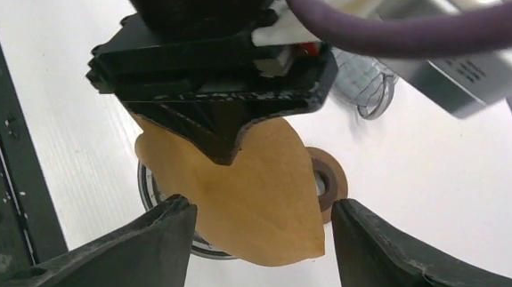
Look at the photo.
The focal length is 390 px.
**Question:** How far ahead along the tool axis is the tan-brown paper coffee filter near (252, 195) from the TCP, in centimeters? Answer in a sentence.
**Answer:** Projected onto the approach axis, the distance from the fingertips to the tan-brown paper coffee filter near (252, 195) comes to 3.4 cm.

